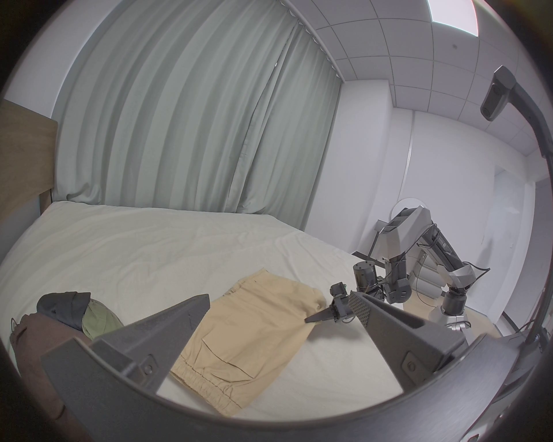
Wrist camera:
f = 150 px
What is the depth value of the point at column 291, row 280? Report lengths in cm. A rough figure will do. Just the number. 57
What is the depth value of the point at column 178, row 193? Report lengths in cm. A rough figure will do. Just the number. 100
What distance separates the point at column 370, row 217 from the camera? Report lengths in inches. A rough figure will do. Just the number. 90
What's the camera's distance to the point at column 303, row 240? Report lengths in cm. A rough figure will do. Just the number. 118
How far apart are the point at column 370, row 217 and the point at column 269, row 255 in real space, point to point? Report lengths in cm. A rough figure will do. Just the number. 225
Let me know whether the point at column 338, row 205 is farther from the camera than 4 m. No.
